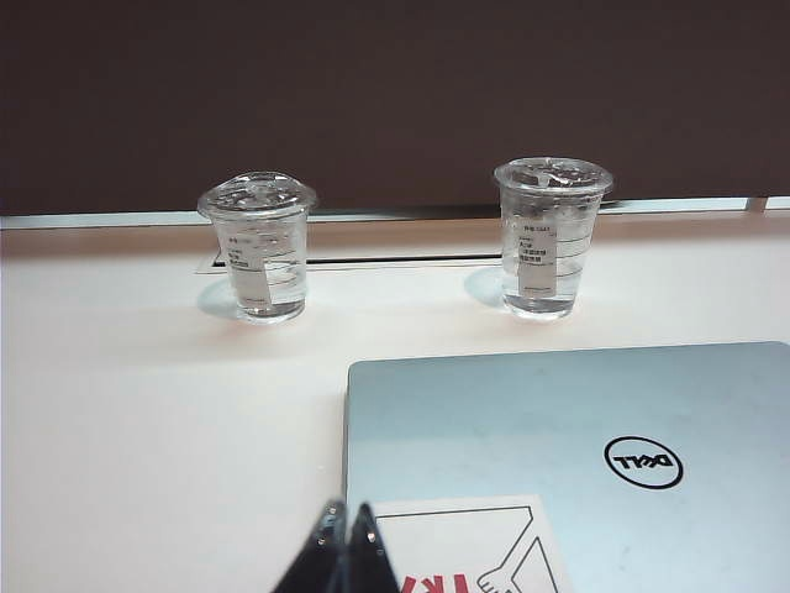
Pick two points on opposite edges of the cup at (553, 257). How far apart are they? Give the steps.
Physical span ≈ 14.1 cm
Endpoints: (553, 157), (553, 318)
Span in pixels = 318 − 157 = 161 px
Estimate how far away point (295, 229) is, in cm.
46.7
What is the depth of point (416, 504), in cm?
28.7
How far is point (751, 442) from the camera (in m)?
0.33
